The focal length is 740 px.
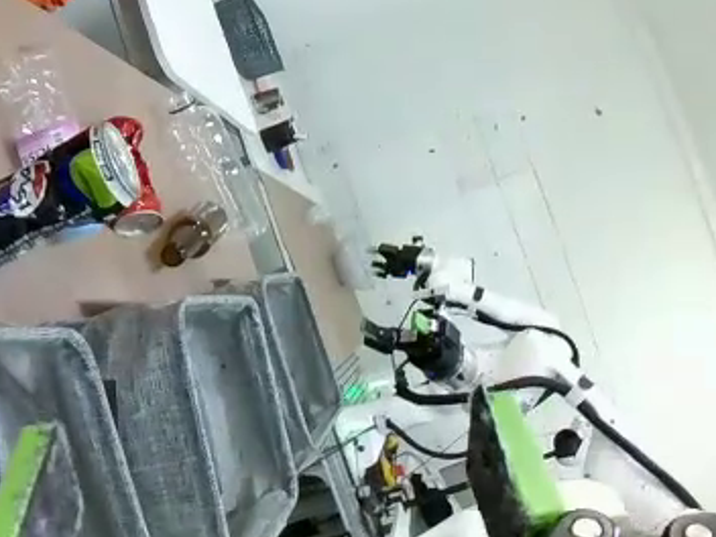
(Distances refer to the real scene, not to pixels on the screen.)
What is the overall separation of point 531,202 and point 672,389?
109.9cm

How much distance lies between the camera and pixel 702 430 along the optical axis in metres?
3.189

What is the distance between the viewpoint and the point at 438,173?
341.3cm

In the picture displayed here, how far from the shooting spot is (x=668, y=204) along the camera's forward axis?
3.248m

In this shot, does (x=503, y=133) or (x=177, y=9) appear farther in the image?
(x=503, y=133)

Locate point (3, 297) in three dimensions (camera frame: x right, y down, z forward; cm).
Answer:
(-25.1, 2.3, 48.4)

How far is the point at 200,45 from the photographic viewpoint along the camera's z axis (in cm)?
142.9

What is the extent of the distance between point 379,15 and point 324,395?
9.055 feet

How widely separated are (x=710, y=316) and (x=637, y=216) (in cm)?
58.5

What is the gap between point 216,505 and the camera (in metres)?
0.488

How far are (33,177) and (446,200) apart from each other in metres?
3.057

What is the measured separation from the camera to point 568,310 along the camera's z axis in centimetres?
329.9

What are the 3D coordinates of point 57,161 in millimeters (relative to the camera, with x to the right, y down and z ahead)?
(-182, -65, 420)

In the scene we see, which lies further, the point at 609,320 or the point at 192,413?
the point at 609,320

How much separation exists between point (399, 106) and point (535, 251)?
0.929 meters

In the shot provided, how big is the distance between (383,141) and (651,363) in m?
1.637

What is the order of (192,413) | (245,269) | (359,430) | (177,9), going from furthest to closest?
(359,430)
(177,9)
(245,269)
(192,413)

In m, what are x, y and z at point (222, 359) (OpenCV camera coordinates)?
(-0.141, 0.096, 0.768)

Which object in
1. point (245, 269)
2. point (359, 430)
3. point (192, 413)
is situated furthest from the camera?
point (359, 430)

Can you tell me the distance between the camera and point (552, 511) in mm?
106

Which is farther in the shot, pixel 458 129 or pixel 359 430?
pixel 458 129

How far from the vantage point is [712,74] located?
9.097ft

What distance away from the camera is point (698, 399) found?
3199 mm
